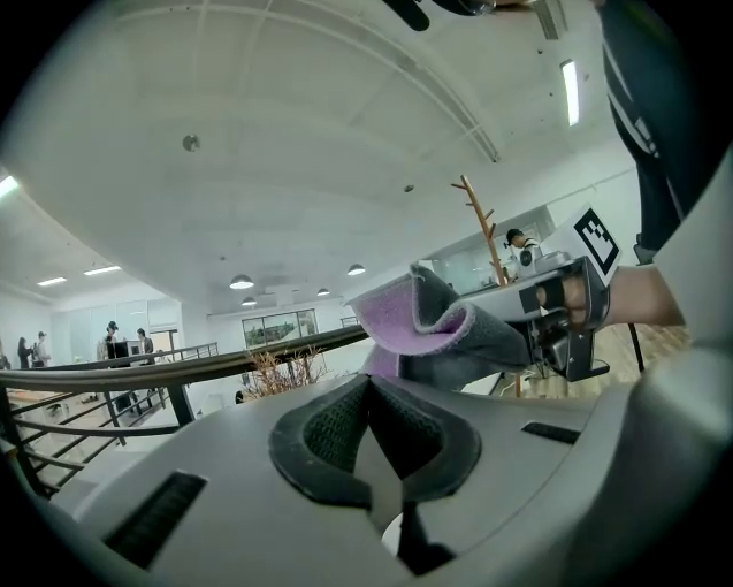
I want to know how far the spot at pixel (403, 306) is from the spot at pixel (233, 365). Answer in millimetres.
Around 669 millimetres, point to point.

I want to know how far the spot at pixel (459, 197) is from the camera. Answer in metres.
Roughly 3.518 metres from the viewpoint.

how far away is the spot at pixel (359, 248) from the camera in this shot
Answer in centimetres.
Estimated at 608.2 centimetres.

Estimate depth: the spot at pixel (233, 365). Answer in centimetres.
The depth is 50.6 centimetres.

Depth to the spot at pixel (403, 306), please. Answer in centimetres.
Depth: 14.1 centimetres.

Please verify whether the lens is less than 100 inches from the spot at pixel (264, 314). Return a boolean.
false

